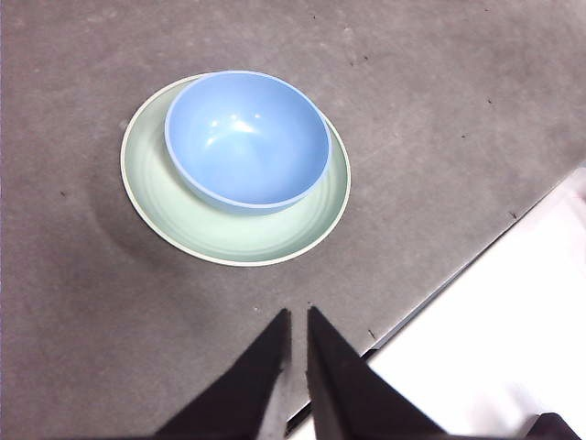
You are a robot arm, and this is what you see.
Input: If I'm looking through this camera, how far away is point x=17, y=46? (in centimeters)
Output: 39.3 cm or so.
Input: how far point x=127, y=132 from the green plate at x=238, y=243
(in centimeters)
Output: They're about 12.8 cm apart.
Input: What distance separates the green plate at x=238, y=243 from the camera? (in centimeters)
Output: About 35.3 cm.
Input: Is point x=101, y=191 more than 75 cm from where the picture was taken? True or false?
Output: false
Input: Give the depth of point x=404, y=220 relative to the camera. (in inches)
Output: Approximately 16.3 in.
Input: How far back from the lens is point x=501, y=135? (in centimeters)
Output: Around 50.4 cm.
